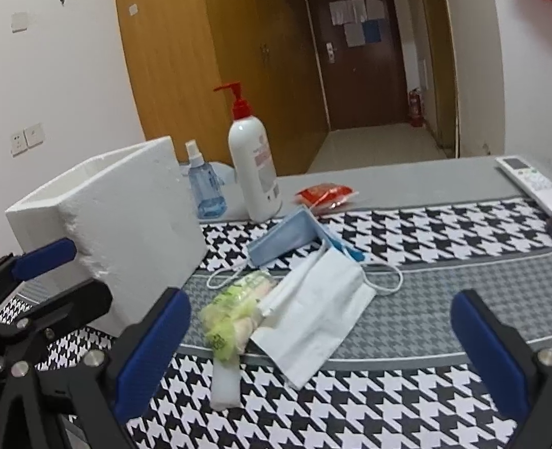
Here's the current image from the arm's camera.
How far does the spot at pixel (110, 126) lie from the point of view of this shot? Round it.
141 cm
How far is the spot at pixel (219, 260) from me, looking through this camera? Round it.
39 cm
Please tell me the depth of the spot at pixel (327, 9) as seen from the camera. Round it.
302 cm
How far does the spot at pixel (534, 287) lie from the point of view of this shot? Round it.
20 cm
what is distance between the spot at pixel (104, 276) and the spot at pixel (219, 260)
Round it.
16 cm
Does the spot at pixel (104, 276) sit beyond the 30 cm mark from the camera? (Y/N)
N
